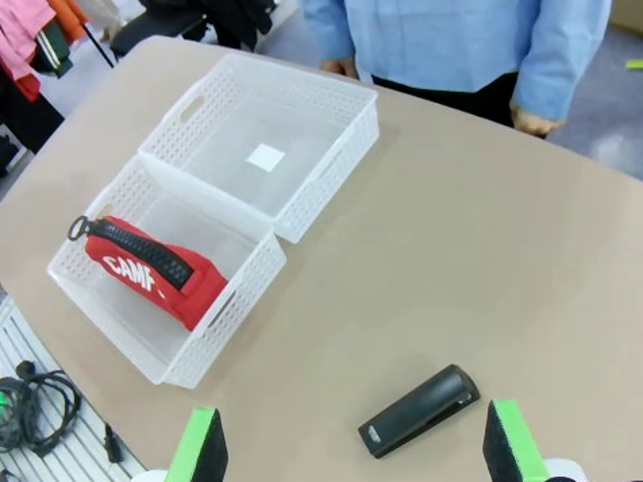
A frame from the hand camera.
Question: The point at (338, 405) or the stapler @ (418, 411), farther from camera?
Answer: The point at (338, 405).

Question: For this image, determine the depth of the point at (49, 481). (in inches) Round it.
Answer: 27 in.

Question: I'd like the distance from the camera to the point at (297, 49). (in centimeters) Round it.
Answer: 236 cm.

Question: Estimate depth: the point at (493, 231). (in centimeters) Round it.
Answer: 53 cm.

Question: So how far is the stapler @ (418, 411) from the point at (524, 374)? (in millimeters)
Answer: 121 mm.

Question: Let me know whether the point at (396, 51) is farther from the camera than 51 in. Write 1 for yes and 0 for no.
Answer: 0

